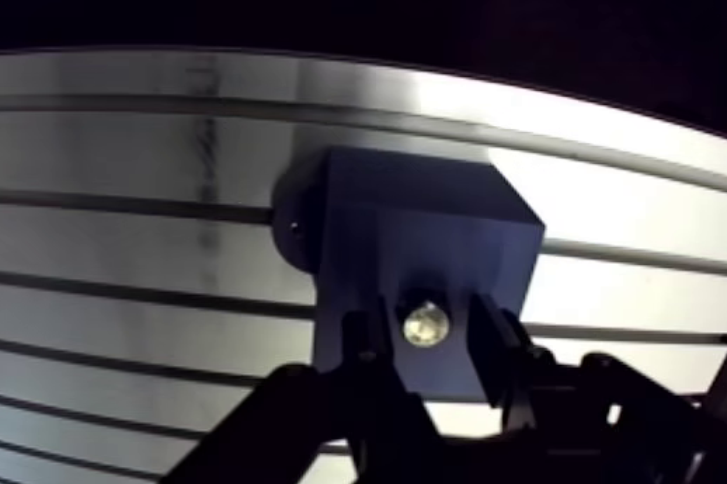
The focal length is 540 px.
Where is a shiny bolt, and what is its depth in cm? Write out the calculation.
Pixel: (427, 319)
Edge pixels: (410, 342), (441, 310)
Apparent span = sqrt((441 - 410)^2 + (342 - 310)^2) = 45 px
Actual span: about 1.5 cm
Distance = focal length * actual span / apparent span = 540 * 1.5 / 45 = 18.0 cm
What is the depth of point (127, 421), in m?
0.316
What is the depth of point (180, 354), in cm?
28.5
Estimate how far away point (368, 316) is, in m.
0.162
